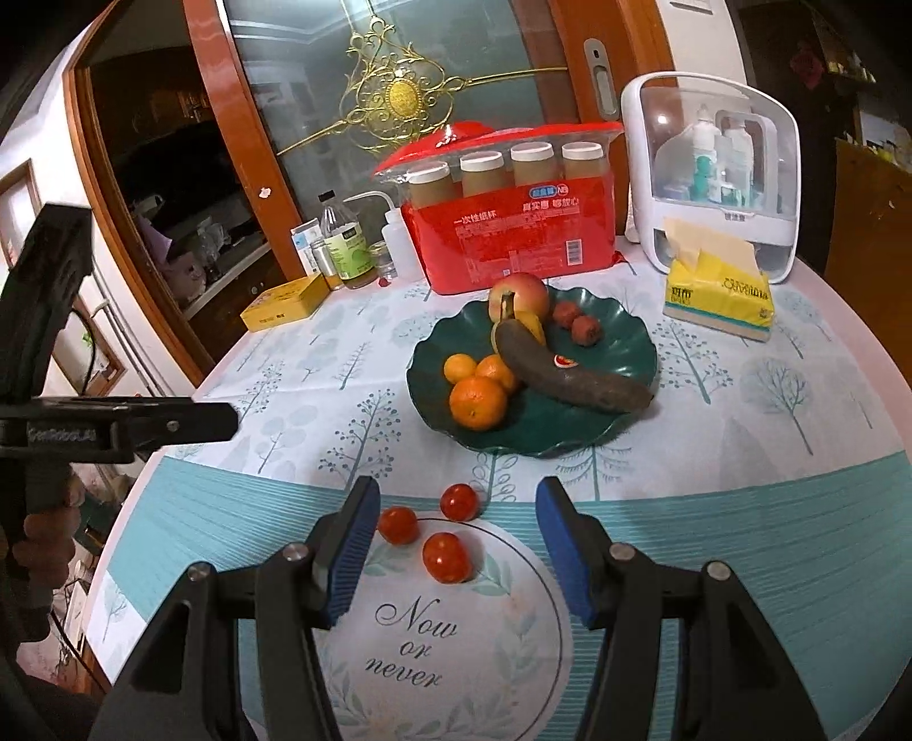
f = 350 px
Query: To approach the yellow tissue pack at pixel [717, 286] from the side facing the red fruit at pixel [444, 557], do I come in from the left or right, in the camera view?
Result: left
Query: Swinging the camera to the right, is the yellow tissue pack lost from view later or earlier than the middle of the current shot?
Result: later
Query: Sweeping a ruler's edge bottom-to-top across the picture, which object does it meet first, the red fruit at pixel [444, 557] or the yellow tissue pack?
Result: the red fruit
